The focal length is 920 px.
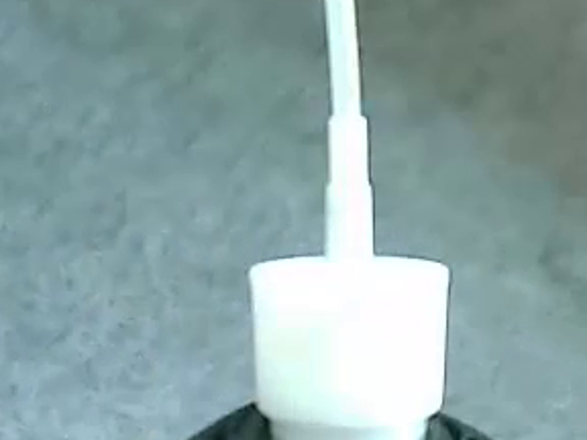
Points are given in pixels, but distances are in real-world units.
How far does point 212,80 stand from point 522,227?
139 millimetres

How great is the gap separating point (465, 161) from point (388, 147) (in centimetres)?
3.5

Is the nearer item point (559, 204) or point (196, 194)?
point (196, 194)

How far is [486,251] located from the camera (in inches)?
14.31

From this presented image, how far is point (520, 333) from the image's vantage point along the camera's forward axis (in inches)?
14.35

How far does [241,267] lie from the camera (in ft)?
1.062

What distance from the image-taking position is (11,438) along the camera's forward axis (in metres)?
0.289

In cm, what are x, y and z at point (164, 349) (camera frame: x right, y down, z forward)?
(-4.3, 4.3, 31.0)

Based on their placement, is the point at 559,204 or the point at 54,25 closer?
the point at 54,25

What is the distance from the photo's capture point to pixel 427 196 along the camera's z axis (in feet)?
1.168

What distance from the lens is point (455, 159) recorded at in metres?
0.363

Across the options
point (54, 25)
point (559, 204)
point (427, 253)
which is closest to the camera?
point (54, 25)

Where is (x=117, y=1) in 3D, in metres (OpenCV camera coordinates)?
(-0.058, -0.073, 0.320)

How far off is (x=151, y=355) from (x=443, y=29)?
0.566 feet

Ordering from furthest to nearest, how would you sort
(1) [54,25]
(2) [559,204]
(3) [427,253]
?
(2) [559,204], (3) [427,253], (1) [54,25]

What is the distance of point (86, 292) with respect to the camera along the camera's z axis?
0.303 metres

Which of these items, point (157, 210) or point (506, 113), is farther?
point (506, 113)

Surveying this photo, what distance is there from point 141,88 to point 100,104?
15 mm

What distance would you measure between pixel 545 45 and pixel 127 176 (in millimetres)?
188

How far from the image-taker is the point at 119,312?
12.04 inches

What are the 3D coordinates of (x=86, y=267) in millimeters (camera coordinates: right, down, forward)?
(-66, 16, 304)

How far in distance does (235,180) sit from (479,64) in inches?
4.64

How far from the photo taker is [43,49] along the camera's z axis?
30.9cm
